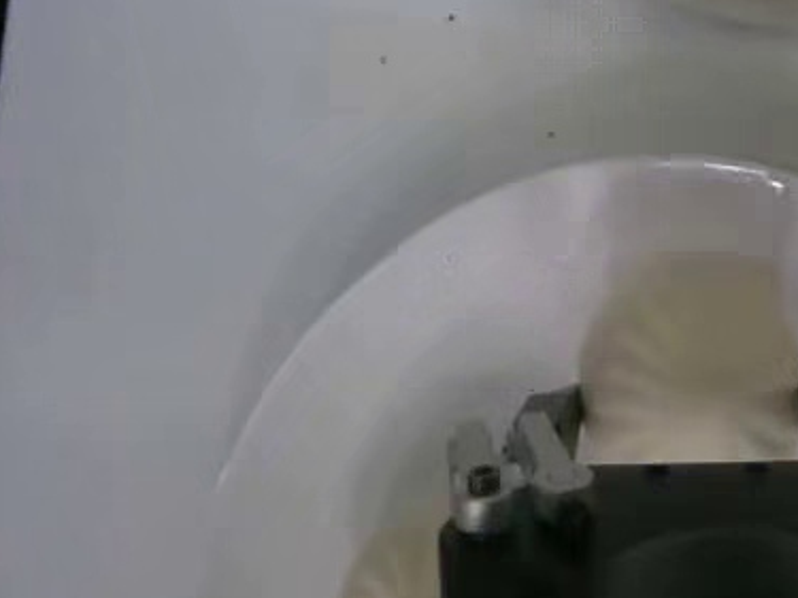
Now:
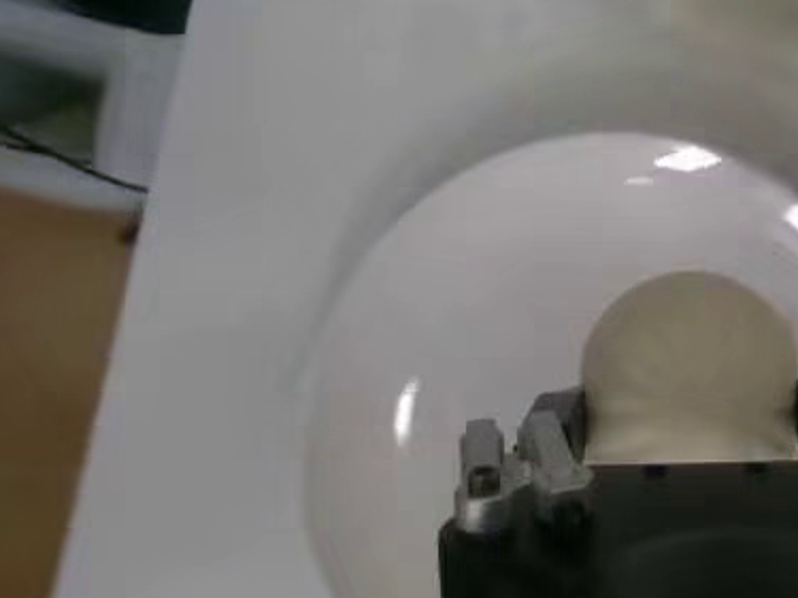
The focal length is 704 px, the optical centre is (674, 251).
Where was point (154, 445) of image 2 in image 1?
out of view
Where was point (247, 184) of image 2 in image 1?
[104, 298]
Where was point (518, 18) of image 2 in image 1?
[456, 11]
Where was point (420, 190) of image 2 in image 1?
[346, 274]
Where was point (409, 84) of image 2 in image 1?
[315, 125]
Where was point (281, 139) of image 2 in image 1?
[145, 228]
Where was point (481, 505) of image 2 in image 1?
on the gripper
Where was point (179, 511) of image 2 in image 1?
out of view
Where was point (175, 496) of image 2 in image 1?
out of view
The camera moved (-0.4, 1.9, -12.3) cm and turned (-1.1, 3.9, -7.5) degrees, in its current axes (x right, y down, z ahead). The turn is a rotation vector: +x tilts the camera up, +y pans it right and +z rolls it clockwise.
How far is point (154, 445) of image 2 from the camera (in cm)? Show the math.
Match in image 1: out of view, so can't triangulate
Depth by eye ≈ 34.9 cm
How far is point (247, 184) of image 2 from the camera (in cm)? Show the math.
Match in image 1: (104, 298)
Lens distortion: too large to triangulate
Depth by eye ≈ 36.3 cm
